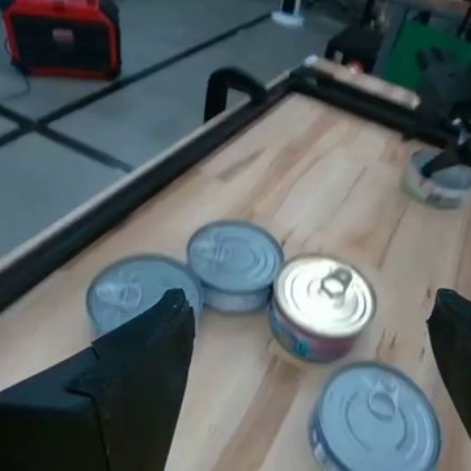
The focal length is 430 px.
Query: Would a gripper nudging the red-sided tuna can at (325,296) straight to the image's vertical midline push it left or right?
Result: left
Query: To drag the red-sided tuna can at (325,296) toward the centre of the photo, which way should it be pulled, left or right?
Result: left
